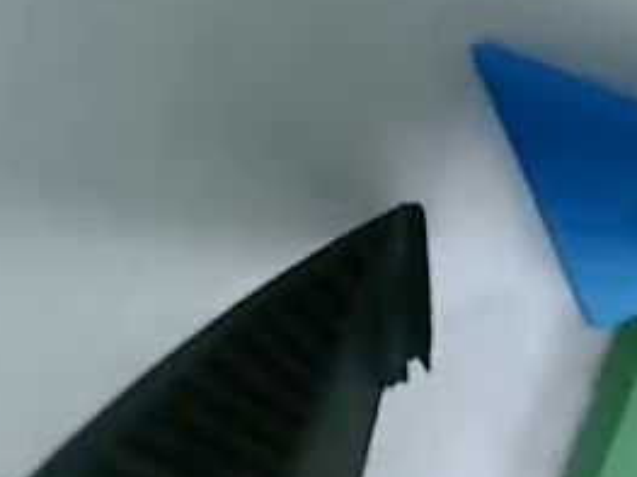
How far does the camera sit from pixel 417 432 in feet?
0.418

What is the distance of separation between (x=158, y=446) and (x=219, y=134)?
3.3cm

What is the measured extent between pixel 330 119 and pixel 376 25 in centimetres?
1.1

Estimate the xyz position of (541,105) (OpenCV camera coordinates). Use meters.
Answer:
(0.022, -0.013, 0.108)

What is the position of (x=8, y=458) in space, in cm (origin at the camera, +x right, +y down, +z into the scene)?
(-3.3, 2.4, 12.9)

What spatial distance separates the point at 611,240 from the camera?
0.110 metres

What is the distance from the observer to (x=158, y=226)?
0.119 m

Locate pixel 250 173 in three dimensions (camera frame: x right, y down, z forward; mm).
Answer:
(-7, -7, 116)

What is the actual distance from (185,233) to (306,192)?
0.013 metres

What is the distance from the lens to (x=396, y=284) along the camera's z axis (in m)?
0.112

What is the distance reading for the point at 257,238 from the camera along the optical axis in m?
0.119

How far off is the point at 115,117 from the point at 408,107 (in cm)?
3.0

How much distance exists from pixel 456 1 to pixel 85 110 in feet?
0.128

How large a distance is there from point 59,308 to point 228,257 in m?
0.018

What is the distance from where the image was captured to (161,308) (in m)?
0.122

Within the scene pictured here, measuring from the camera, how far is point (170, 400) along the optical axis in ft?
0.330

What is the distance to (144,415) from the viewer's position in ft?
0.326

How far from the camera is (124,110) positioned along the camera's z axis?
114mm
